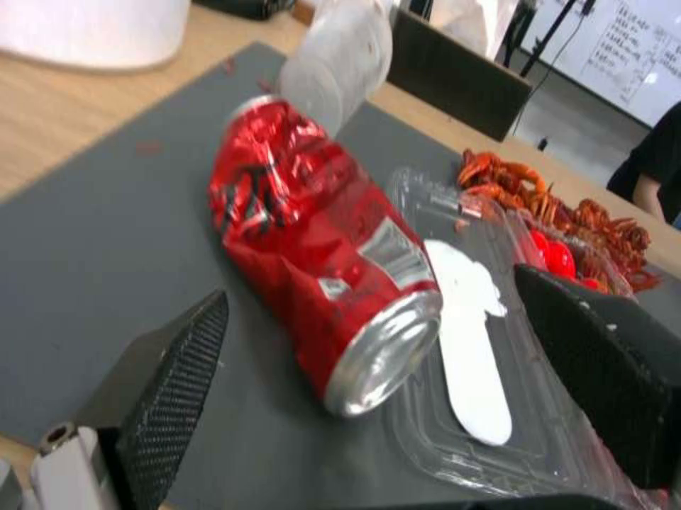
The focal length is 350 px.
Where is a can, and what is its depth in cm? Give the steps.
Position in the image: (318, 248)
Endpoints: (255, 290), (391, 204)
Span in pixels = √((391 - 255)² + (290 - 204)²) = 161 px
Actual span ≈ 7.1 cm
Distance from the camera = focal length × actual span / span in pixels = 350 × 7.1 / 161 = 15.4 cm
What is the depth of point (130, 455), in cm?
6.6
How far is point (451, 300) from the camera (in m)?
0.23
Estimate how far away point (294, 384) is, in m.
0.15
